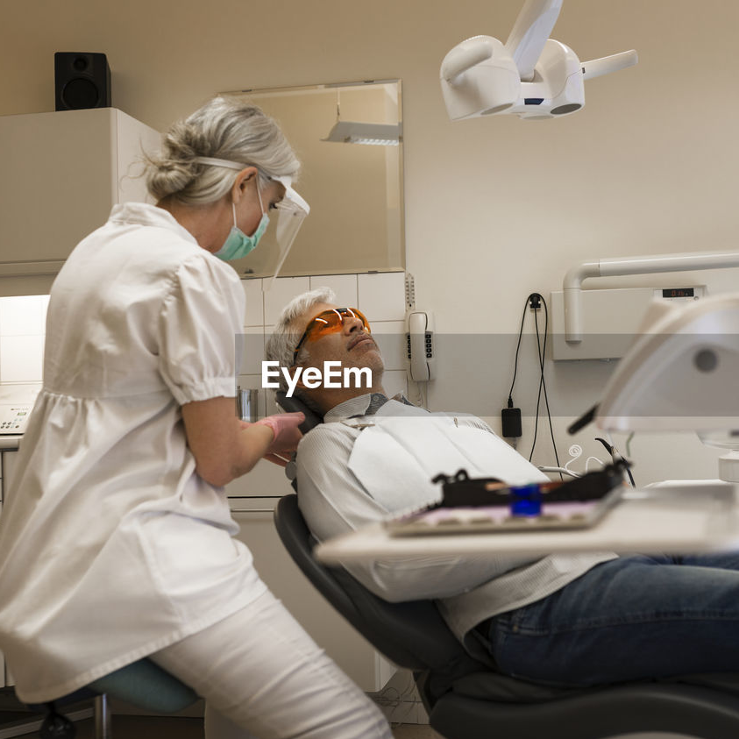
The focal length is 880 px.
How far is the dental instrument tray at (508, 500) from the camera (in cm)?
84.7
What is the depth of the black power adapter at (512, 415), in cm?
313.3
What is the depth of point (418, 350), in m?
3.160
